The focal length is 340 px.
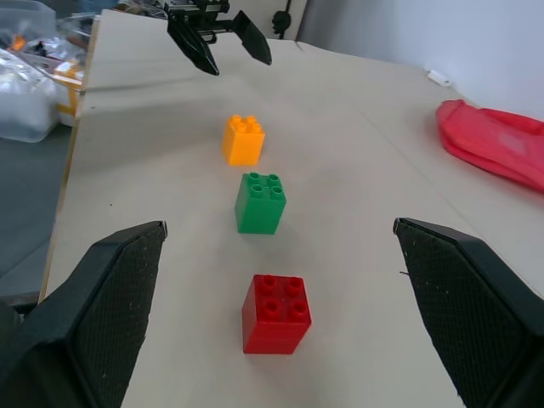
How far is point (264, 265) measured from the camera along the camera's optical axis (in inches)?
9.92

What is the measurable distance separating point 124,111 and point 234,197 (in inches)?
6.75

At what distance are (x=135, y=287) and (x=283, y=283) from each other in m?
0.128

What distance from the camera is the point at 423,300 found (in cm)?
8.7

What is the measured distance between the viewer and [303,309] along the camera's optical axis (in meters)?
0.185

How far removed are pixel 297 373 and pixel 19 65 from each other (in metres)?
1.451

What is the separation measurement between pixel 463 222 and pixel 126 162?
35.1cm

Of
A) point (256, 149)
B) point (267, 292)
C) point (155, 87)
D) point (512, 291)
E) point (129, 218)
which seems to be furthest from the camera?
point (155, 87)

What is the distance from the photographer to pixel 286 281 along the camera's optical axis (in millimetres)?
198

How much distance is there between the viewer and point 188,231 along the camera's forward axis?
26.0cm

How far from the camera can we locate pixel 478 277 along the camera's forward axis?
67 mm

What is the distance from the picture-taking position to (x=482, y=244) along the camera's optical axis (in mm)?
76

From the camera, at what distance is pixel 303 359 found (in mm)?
204

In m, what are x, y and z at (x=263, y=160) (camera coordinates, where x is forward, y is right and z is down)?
(0.359, -0.003, -0.044)

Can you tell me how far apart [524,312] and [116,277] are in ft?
0.255

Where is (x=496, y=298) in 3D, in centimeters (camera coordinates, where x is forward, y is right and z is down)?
(6.2, 4.3, 1.8)

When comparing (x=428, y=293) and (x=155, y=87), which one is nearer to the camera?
(x=428, y=293)

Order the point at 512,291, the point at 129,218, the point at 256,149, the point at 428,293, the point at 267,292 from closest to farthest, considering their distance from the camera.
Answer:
the point at 512,291 < the point at 428,293 < the point at 267,292 < the point at 129,218 < the point at 256,149

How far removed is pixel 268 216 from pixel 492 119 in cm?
51.6

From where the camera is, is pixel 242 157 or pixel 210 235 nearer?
pixel 210 235

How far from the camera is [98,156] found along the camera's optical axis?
30.2cm

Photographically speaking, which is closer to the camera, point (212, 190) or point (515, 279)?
point (515, 279)

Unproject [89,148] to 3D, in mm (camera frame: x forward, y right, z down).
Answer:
(307, -163, -49)
